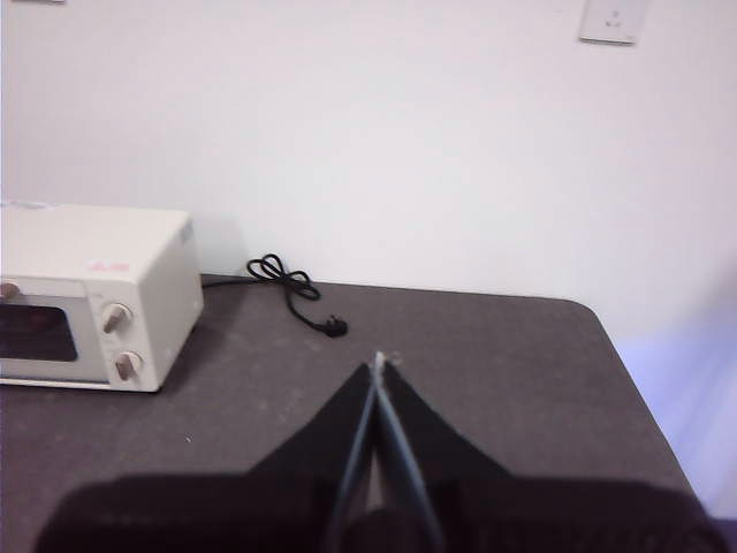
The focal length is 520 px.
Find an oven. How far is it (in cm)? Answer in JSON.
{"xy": [93, 296], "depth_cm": 61.9}
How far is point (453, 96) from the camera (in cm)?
82.4
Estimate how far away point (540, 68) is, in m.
0.799
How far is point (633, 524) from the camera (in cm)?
5.3
